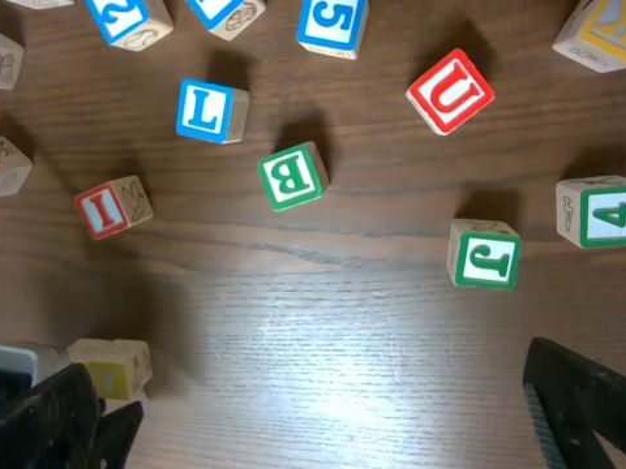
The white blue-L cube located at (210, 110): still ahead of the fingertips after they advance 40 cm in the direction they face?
no

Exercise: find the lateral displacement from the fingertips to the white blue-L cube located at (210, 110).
I need to move sideways to line up with the white blue-L cube located at (210, 110), and the move is 4.7 cm to the left.

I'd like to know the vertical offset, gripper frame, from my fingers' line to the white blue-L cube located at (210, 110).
To line the gripper up with the white blue-L cube located at (210, 110) in its own frame, it must move 3.7 cm up.

